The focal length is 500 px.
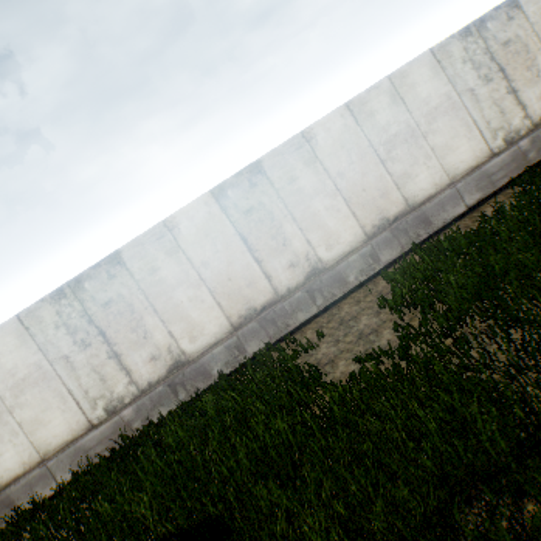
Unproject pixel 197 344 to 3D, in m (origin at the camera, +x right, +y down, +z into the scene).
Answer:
(-1.65, 1.57, 11.24)

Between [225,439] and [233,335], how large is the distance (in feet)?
10.2

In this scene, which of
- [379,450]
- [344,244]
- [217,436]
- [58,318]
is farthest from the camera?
[344,244]

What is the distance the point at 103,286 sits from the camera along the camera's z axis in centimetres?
1058

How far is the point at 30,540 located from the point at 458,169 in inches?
450

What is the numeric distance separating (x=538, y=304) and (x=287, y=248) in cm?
503

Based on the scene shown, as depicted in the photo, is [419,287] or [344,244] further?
[344,244]

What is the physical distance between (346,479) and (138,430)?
6034 mm

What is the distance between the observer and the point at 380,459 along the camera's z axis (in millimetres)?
6588

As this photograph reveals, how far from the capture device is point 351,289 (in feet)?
40.1

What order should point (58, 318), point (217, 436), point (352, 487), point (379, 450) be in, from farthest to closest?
point (58, 318) > point (217, 436) > point (379, 450) > point (352, 487)

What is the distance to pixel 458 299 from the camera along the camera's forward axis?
8759 mm

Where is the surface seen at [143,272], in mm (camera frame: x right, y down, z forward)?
(-2793, -5, 10718)

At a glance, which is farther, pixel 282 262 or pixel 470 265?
pixel 282 262

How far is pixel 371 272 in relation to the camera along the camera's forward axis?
1181cm

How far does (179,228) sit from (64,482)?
549cm

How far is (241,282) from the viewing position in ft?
36.8

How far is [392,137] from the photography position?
11450mm

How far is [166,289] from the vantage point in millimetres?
10893

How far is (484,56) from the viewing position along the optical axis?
11.6 metres

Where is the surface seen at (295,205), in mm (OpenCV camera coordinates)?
(532, -1520, 11217)

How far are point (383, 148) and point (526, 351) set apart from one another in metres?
5.91

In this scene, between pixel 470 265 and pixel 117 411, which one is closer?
pixel 470 265
